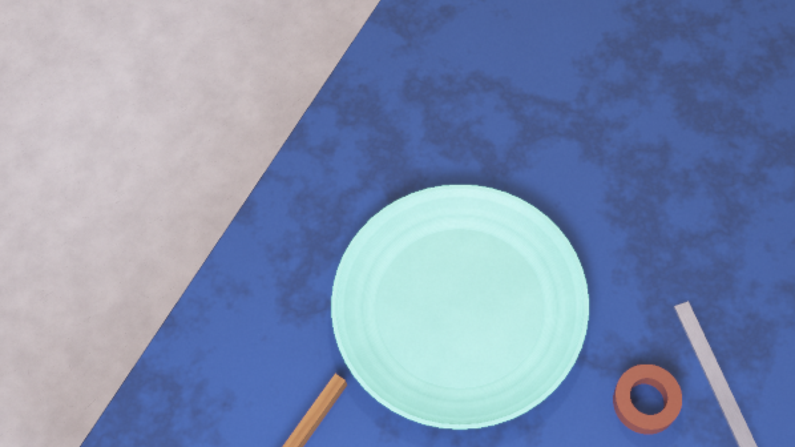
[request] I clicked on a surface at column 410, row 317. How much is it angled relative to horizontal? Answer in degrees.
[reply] 0
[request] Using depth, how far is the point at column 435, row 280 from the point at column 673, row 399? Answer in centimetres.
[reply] 23.4
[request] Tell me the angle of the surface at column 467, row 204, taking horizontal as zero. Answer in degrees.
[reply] 24
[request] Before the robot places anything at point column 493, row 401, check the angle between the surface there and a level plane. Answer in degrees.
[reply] 22
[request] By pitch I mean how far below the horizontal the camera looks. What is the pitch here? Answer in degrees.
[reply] 66
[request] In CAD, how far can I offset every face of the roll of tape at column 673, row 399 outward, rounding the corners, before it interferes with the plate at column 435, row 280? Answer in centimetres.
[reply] 4.0
